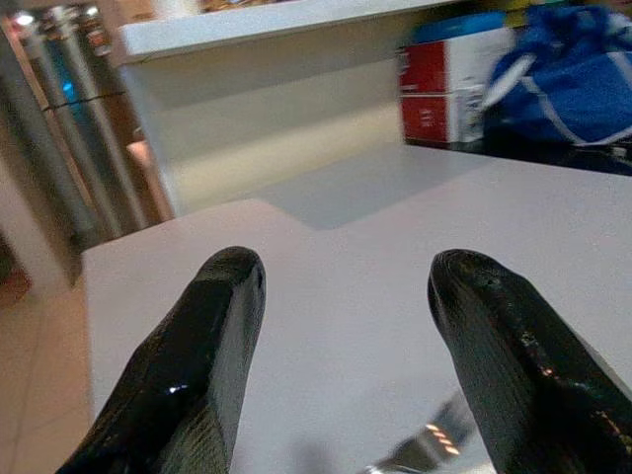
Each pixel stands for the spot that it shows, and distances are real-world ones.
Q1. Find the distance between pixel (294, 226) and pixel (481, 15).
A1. 59.9 cm

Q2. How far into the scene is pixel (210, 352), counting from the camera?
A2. 6.2 cm

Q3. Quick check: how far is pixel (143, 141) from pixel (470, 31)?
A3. 66.0 cm

